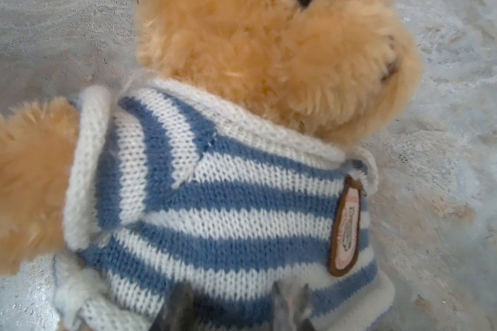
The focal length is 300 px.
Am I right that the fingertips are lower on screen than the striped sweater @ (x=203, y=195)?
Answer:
Yes.
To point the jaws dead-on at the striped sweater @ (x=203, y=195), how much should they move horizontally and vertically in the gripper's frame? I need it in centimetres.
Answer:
The gripper should go 0.6 centimetres to the left and 2.8 centimetres up.
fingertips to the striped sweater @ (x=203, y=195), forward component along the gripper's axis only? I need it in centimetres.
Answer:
Close to 1.3 centimetres.
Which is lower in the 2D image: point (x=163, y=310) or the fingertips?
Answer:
Point (x=163, y=310) is lower in the 2D image.
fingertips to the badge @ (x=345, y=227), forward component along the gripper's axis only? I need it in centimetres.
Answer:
Close to 2.3 centimetres.
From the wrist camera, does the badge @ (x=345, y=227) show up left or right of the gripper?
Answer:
right
